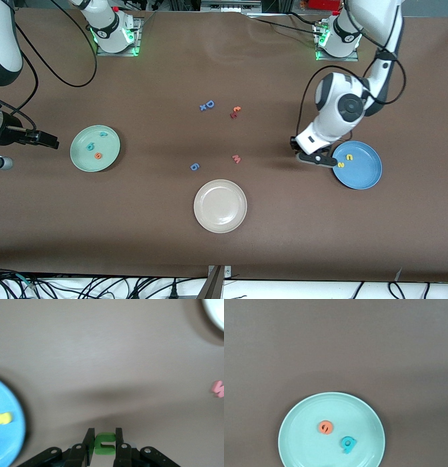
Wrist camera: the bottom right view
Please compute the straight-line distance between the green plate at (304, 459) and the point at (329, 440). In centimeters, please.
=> 6.2 cm
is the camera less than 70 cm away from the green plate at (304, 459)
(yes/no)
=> Yes
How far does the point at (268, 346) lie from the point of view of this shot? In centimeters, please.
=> 46.4 cm
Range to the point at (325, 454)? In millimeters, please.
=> 497 mm
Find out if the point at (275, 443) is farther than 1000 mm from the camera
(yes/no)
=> No
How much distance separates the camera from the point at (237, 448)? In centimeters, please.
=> 48.9 cm
